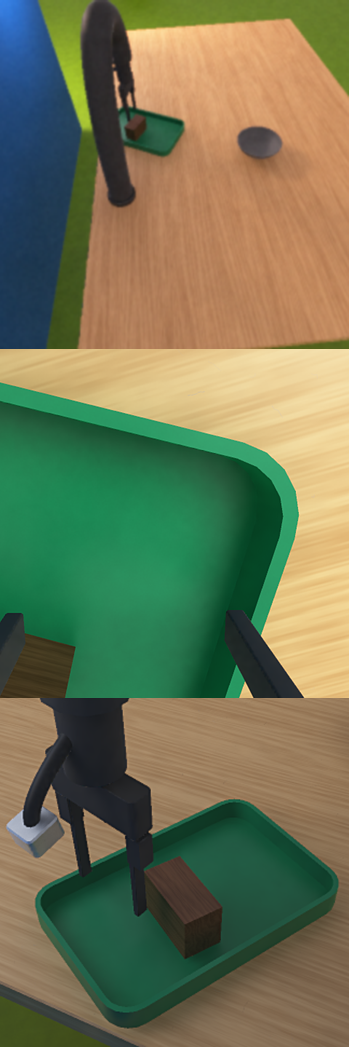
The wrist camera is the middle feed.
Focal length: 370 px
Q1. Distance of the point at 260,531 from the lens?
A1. I'd estimate 157 mm.

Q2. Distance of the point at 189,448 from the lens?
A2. I'd estimate 152 mm.

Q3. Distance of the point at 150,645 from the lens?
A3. I'd estimate 171 mm.

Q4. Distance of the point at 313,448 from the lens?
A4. I'd estimate 163 mm.

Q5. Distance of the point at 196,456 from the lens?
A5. I'd estimate 153 mm.

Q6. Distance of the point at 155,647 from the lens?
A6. I'd estimate 171 mm.

